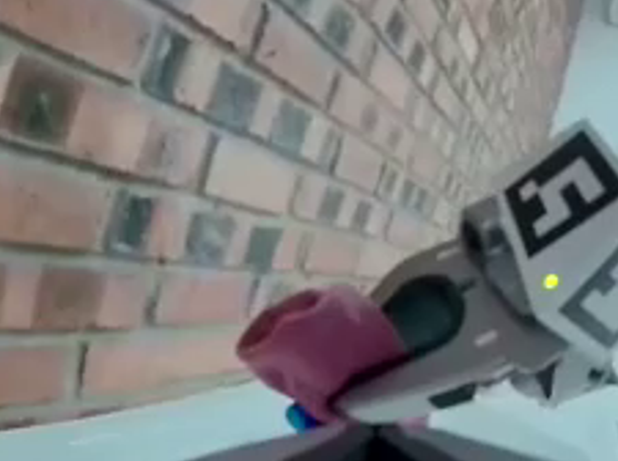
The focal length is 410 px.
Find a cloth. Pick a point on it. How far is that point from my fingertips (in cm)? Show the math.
Where the fingertips would meet: at (391, 422), depth ≈ 11.0 cm
Cloth: at (322, 344), depth ≈ 20.3 cm
Ahead = object depth - fingertip depth = 20.3 - 11.0 = 9.3 cm
Right of the fingertips ≈ -2.8 cm
Down from the fingertips ≈ 0.3 cm
Distance = √(ahead² + right² + down²) = √(9.3² + (-2.8)² + 0.3²) = 9.7 cm
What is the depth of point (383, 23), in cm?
47.2
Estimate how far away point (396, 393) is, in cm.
19.8
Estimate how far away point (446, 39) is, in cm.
62.6
